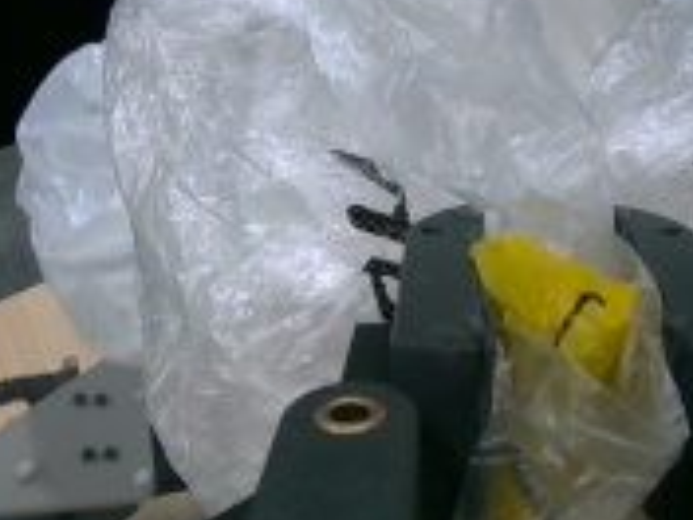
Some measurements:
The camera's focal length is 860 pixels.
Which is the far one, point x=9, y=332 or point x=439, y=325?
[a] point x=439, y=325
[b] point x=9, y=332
b
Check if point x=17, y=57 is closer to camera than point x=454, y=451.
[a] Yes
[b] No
b
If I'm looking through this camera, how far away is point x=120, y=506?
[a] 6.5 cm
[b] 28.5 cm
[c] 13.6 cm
b
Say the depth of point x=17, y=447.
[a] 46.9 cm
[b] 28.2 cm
b
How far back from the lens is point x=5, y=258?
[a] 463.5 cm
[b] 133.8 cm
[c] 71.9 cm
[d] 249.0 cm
b
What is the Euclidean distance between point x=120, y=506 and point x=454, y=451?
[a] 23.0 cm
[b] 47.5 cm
a
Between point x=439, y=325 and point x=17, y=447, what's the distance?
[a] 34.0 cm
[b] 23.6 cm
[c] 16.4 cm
b
